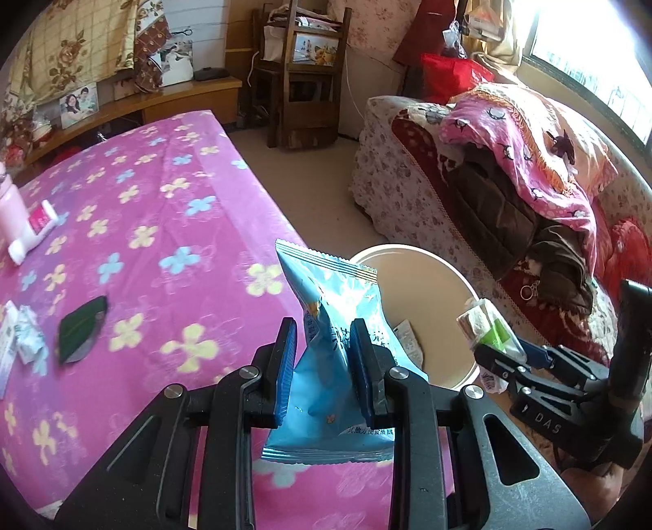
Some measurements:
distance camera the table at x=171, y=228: About 10.3 in
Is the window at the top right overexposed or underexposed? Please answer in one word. Overexposed
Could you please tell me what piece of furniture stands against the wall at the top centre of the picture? A wooden chair
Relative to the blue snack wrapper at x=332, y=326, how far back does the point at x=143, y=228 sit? About 5.7 in
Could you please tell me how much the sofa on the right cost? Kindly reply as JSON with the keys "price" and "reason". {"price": null, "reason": "The photo does not show what the sofa cost."}
